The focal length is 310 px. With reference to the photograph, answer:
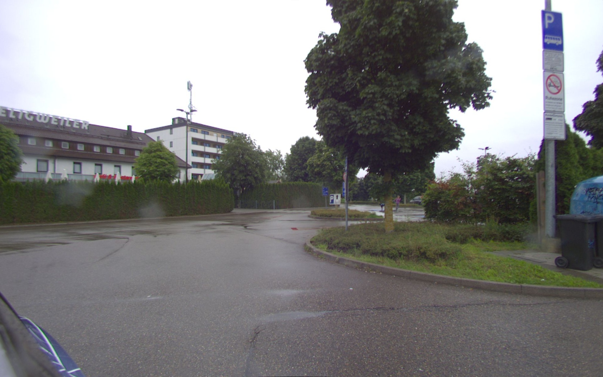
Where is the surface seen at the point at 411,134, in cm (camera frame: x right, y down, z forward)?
(260, -116, 710)

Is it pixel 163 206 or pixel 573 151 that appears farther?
pixel 163 206

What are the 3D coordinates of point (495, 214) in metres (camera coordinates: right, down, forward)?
(6.37, 0.85, 10.06)

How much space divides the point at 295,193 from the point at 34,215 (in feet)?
79.5

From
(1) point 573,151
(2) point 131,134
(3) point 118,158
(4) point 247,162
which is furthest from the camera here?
(2) point 131,134

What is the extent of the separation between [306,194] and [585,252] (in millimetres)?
34923

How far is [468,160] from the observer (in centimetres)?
1102

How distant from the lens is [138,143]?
173 ft

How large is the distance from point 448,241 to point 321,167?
15.6m

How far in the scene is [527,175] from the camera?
980 centimetres

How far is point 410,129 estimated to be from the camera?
7.20m

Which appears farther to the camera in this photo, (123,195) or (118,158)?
(118,158)

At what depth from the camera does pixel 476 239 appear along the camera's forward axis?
7903 mm

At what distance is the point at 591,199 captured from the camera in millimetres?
6013

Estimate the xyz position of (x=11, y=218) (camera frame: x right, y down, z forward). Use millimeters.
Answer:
(-18594, 1945, 20443)

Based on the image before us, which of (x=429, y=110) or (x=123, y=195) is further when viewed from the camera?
(x=123, y=195)

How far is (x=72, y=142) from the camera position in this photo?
4200 centimetres

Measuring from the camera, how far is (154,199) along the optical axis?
25.7 metres

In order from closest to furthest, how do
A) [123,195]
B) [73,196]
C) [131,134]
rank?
[73,196] < [123,195] < [131,134]

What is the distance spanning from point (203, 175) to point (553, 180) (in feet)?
253

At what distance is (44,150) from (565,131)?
49704mm

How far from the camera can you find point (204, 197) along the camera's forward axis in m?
28.3

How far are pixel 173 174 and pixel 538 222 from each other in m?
27.2
